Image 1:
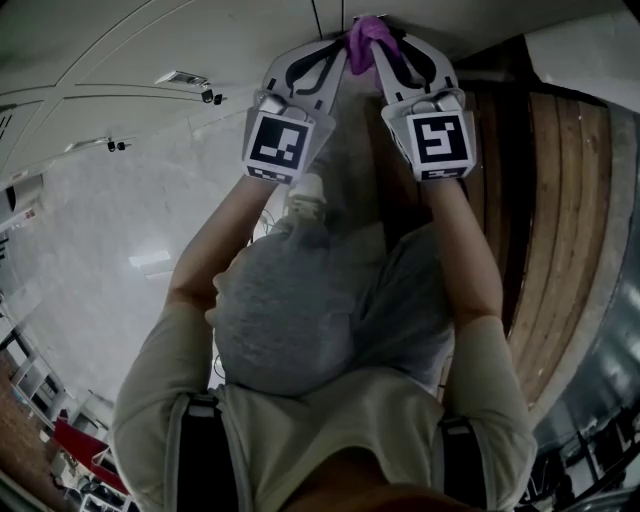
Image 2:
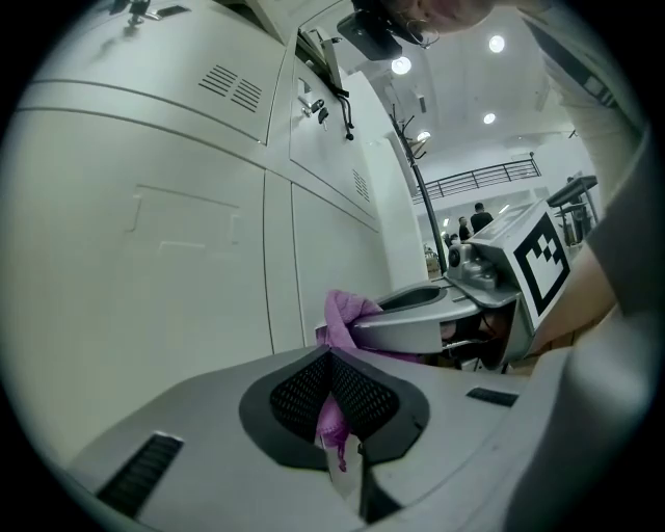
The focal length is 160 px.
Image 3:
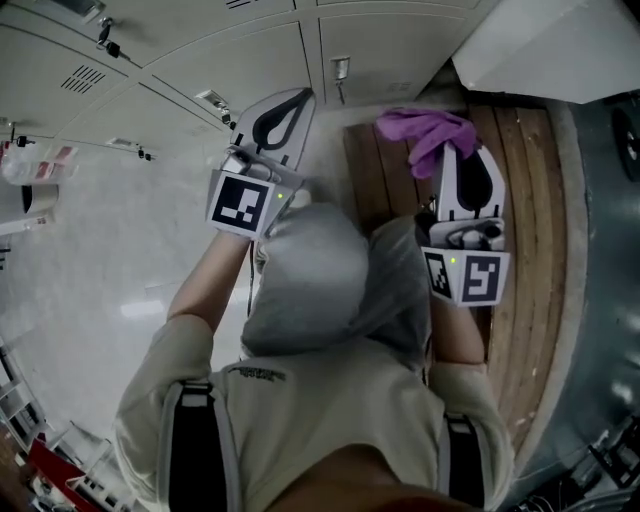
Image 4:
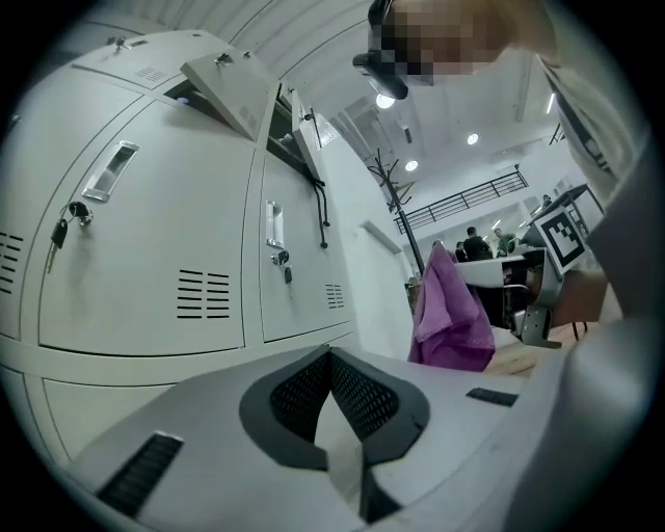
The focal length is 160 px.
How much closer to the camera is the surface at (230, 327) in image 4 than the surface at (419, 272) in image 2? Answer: 16.7 cm.
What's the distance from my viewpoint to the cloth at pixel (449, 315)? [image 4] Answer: Roughly 14.3 cm.
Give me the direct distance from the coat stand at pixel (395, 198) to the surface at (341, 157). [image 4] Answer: Roughly 88.0 cm.
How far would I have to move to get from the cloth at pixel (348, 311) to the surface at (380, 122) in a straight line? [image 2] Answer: Roughly 57.5 cm.
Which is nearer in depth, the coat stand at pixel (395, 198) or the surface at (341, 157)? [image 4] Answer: The surface at (341, 157).
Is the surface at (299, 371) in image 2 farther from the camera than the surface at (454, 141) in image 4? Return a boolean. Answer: False
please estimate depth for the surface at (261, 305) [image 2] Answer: Roughly 10.1 cm.
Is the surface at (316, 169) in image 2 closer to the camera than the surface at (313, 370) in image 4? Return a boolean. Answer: False
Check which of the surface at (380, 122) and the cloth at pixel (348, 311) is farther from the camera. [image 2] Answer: The surface at (380, 122).
